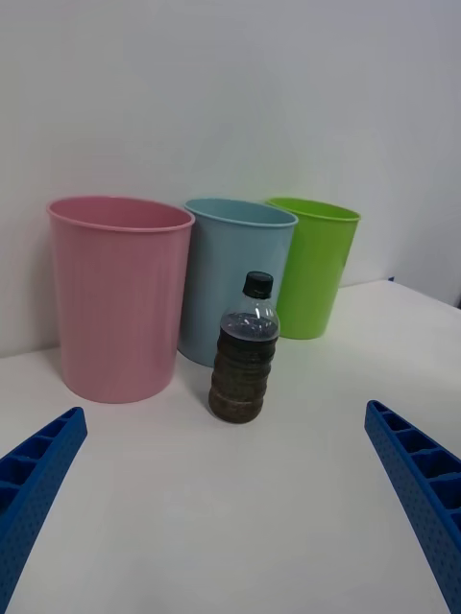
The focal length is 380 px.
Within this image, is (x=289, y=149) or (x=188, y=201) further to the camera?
(x=289, y=149)

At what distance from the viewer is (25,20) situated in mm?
394

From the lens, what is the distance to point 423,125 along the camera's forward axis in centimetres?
86.5

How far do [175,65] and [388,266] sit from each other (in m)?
0.79

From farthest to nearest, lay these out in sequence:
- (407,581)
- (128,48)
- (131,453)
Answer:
(128,48) → (131,453) → (407,581)

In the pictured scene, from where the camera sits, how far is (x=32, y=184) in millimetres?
458

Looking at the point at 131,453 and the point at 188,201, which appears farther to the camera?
the point at 188,201

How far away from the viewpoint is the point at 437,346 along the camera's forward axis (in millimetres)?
724

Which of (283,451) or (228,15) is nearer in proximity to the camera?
(283,451)

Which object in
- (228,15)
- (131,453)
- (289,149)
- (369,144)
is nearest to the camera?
(131,453)

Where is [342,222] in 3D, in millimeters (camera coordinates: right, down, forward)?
(177, -136, 587)

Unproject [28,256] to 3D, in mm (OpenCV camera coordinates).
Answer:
(-261, -68, 489)

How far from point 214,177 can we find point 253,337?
31.3 cm

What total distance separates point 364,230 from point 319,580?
30.61 inches

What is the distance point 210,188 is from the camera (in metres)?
0.61

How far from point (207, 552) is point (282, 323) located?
416mm

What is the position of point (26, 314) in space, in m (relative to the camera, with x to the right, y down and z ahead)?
(-0.280, 0.007, 0.519)

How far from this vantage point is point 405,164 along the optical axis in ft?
2.93

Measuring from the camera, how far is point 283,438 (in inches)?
17.59

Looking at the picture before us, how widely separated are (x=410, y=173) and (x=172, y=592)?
97.3 centimetres

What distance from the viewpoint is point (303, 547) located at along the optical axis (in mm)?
323

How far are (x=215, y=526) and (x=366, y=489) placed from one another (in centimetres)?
16.4

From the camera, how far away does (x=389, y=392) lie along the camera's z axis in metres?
0.56
